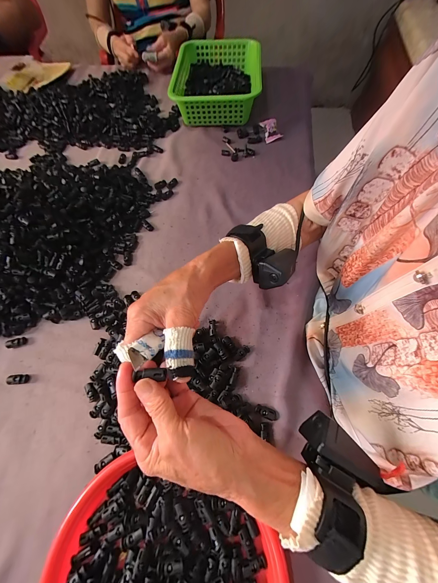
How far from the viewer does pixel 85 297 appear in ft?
1.28

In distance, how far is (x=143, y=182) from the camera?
0.51m

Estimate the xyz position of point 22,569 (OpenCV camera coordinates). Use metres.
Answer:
(-0.230, 0.326, 0.267)

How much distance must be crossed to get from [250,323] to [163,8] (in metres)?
1.11

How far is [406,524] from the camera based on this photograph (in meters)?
0.19

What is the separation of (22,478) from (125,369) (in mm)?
282

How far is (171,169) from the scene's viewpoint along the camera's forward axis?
53.4 centimetres

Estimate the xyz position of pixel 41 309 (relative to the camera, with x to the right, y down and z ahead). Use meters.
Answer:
(-0.298, 0.030, 0.382)

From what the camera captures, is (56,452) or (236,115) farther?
(236,115)

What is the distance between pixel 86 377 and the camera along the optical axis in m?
0.35

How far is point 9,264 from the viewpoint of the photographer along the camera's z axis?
0.37 meters

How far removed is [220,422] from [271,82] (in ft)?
3.13

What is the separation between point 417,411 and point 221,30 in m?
1.47

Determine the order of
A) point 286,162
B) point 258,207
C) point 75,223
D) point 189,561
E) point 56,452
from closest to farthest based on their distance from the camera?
point 189,561, point 56,452, point 75,223, point 258,207, point 286,162

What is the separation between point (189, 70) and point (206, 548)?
1006mm

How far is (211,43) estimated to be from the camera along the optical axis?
2.192ft

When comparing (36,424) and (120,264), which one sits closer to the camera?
(36,424)

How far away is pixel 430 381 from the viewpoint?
0.19 metres

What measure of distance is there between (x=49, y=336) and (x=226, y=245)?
1.119 ft

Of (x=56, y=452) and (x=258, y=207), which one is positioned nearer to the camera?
(x=56, y=452)

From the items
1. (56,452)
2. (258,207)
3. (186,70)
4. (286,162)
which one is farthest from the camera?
(186,70)

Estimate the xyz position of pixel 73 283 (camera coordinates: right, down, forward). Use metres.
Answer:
(-0.252, -0.013, 0.394)

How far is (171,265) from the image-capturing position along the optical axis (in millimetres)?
434
